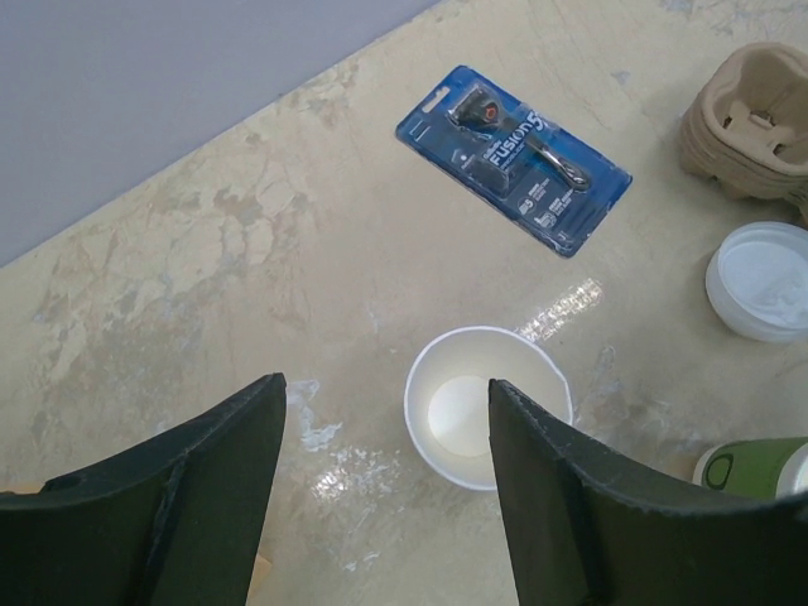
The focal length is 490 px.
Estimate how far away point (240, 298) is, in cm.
41.4
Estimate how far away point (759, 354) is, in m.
0.394
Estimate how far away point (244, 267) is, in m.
0.422
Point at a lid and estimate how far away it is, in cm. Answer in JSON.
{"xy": [764, 255], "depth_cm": 39.0}
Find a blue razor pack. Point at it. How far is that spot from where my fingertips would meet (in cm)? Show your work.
Where the fingertips would meet: at (384, 388), depth ≈ 14.8 cm
Blue razor pack: at (539, 176), depth ≈ 43.8 cm
Ahead = object depth - fingertip depth = 43.8 - 14.8 = 29.0 cm
Right of the fingertips ≈ 12.2 cm
Down from the fingertips ≈ -14.1 cm
Distance = √(ahead² + right² + down²) = √(29.0² + 12.2² + (-14.1)²) = 34.5 cm
